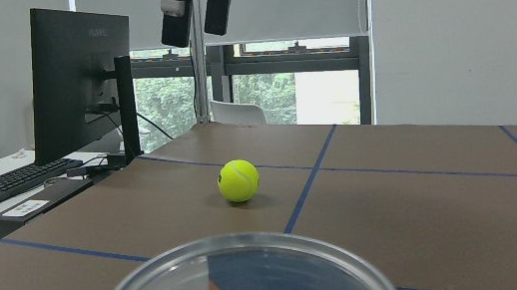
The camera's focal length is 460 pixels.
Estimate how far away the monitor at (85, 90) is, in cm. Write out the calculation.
Physical size ≈ 31.2 cm
Endpoints: (83, 13), (87, 145)
Size in pixels = √((87 - 83)² + (145 - 13)²) = 132 px
Distance = focal length · physical size / size in pixels = 460 · 31.2 / 132 = 108.7 cm
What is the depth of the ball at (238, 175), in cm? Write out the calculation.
Physical size ≈ 6.6 cm
Endpoints: (238, 159), (238, 201)
Size in pixels = 201 - 159 = 42 px
Distance = focal length · physical size / size in pixels = 460 · 6.6 / 42 = 72.3 cm
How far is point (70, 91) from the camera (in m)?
1.025
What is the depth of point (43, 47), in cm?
92.1
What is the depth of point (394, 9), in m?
2.264
